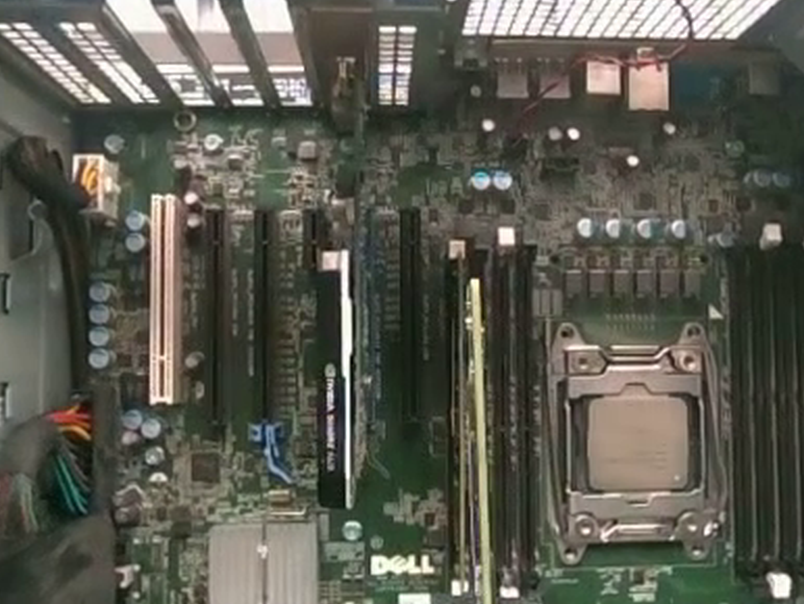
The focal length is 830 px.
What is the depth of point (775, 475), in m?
0.36
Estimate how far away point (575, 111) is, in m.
0.36
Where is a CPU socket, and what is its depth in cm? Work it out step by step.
Location: (634, 425)
Edge pixels: (636, 346), (636, 542)
Apparent size = 542 - 346 = 196 px
Real size ≈ 8.3 cm
Distance = focal length × real size / apparent size = 830 × 8.3 / 196 = 35.1 cm
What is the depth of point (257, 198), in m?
0.35
